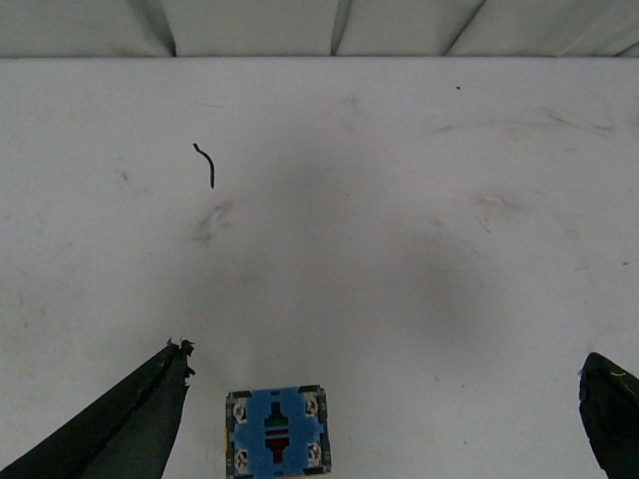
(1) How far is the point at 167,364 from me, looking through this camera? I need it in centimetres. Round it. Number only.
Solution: 9
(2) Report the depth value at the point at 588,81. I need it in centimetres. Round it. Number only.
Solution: 36
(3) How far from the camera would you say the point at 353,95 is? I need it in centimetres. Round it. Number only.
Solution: 33
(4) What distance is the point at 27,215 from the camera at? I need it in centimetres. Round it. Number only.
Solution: 27
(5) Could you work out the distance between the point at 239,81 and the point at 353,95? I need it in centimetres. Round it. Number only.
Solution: 8
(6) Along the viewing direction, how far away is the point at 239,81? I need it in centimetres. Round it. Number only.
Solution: 33
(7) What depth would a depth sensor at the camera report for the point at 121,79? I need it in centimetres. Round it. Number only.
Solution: 32
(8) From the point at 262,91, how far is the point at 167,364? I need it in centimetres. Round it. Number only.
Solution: 27
